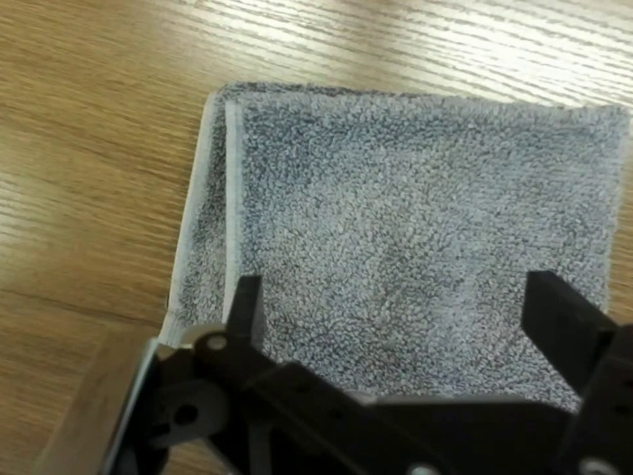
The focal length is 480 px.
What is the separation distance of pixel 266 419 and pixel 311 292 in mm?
136

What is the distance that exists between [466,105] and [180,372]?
0.170 m

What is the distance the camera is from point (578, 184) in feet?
0.733

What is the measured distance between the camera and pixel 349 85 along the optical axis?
0.741 ft

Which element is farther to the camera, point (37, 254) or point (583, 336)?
point (37, 254)

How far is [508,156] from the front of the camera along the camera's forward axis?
0.221m

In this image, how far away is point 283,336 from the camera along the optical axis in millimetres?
229

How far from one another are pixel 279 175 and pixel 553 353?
133mm

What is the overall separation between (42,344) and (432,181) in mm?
211

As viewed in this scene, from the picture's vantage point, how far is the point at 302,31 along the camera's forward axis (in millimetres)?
225

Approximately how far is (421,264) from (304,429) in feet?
0.503

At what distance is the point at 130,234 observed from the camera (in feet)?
0.784

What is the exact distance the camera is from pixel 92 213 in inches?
9.42

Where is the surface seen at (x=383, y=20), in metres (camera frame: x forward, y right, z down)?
(0.220, 0.030, -0.099)

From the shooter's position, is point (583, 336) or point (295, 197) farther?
point (295, 197)

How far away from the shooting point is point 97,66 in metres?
0.232

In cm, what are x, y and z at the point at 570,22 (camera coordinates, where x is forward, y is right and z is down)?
(21.8, 11.4, -9.7)

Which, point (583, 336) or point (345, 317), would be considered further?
point (345, 317)

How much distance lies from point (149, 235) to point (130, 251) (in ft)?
0.041

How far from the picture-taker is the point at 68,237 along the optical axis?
0.791 feet

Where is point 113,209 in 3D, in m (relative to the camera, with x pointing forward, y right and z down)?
(0.238, -0.100, -0.014)
